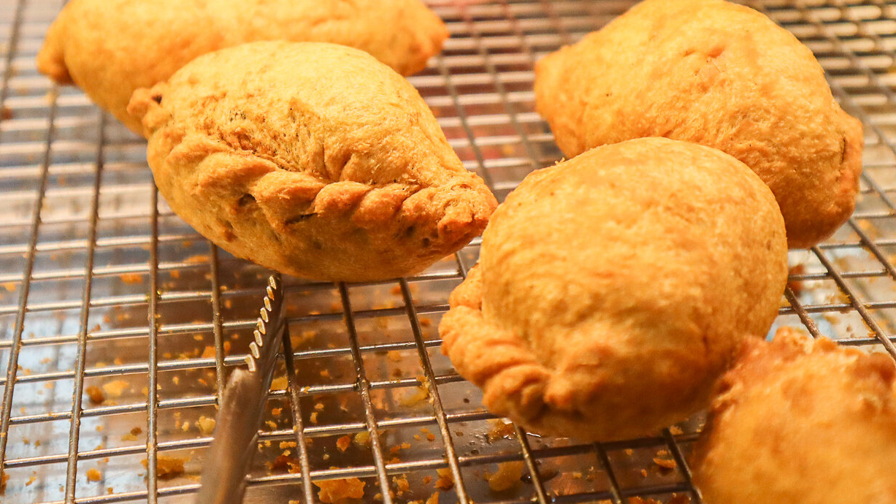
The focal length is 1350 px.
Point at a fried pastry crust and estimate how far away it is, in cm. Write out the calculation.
Position in the image: (226, 16)
Endpoints: (47, 37), (432, 12)
Size in pixels = sqrt((432 - 47)**2 + (37 - 12)**2) = 386 px
Physical size ~ 12.4 cm
Depth = focal length * physical size / size in pixels = 1350 * 12.4 / 386 = 43.4 cm
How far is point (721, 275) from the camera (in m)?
0.342
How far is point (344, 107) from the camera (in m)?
0.376
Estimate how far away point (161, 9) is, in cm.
42.8
